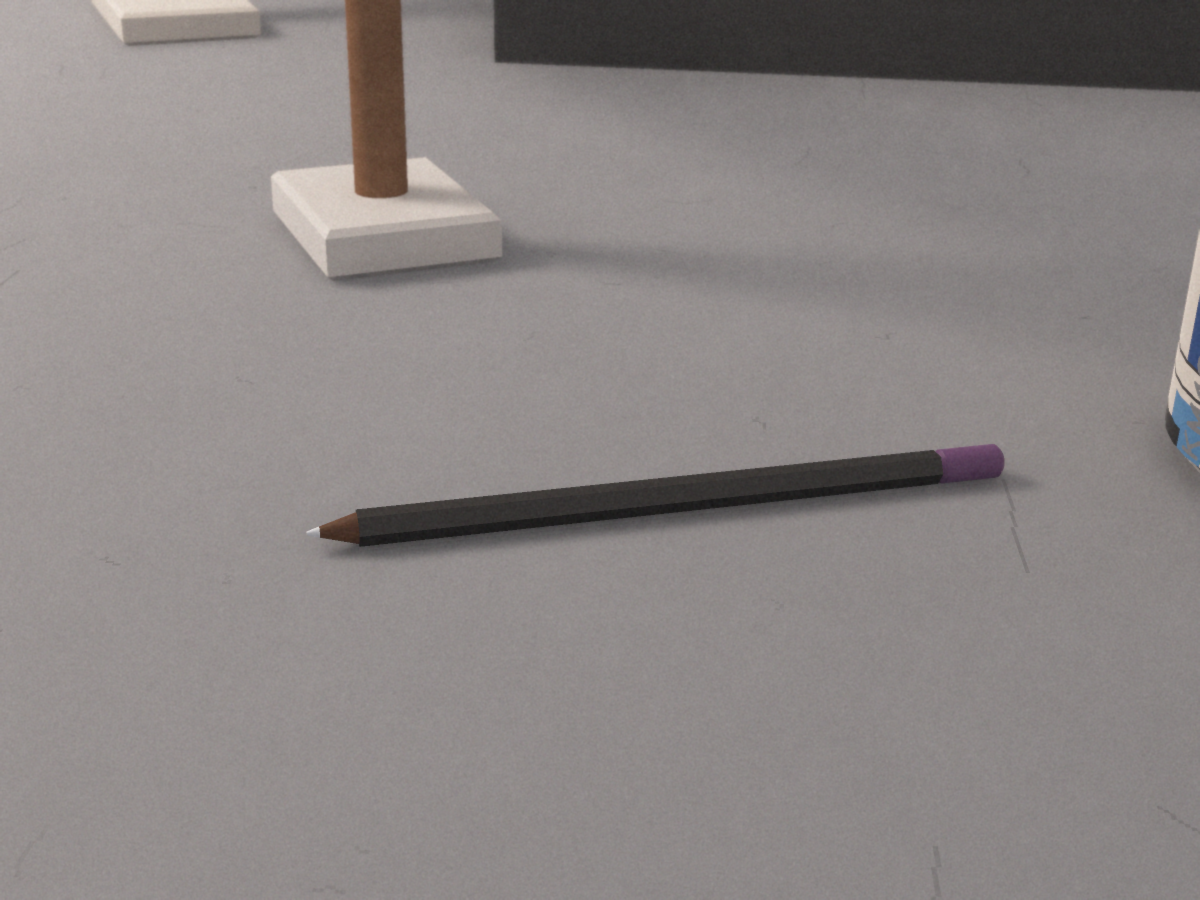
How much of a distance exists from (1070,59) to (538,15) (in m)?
0.233

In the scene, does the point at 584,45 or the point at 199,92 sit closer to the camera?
the point at 199,92

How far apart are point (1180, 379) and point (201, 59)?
50.6cm

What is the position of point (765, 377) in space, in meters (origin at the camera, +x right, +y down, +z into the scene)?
(0.041, -0.018, 0.387)

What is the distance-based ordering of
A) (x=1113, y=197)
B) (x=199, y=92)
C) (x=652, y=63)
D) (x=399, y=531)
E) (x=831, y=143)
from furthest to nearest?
(x=652, y=63) → (x=199, y=92) → (x=831, y=143) → (x=1113, y=197) → (x=399, y=531)

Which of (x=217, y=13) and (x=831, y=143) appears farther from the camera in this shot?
(x=217, y=13)

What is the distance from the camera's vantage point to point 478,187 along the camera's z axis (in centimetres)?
53.2

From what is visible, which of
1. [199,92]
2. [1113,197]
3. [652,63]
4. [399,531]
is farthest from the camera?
[652,63]

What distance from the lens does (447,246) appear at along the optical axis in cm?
45.3

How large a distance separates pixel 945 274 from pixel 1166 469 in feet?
0.426

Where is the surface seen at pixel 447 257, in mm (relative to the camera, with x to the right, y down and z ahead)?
(-44, -55, 454)

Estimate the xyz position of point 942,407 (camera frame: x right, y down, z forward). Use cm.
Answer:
(8.1, -1.0, 37.2)

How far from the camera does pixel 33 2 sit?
832 millimetres

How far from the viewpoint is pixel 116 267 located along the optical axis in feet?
1.484

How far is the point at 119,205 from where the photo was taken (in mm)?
507

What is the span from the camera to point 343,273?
44.3 cm

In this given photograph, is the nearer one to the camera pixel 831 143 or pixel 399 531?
pixel 399 531

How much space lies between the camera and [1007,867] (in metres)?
0.225

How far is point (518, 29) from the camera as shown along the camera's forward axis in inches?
27.80

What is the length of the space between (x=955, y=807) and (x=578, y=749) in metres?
0.058

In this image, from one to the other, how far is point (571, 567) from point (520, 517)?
1.7 cm

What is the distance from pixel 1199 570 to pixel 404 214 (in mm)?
245

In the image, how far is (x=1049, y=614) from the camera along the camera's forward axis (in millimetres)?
288
